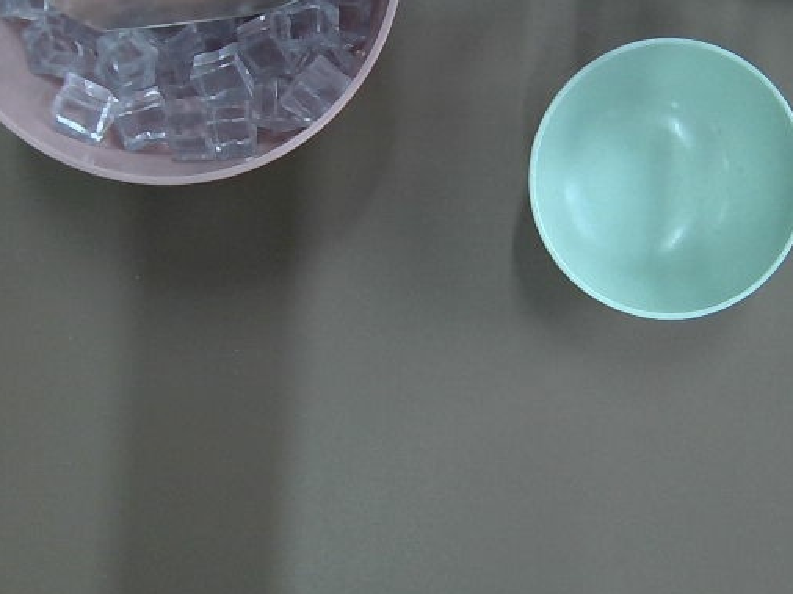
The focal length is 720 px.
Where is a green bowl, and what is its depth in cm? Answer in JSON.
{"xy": [668, 174], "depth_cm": 39.7}
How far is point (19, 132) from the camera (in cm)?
30.3
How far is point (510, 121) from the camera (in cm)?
40.3
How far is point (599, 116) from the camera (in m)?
0.386
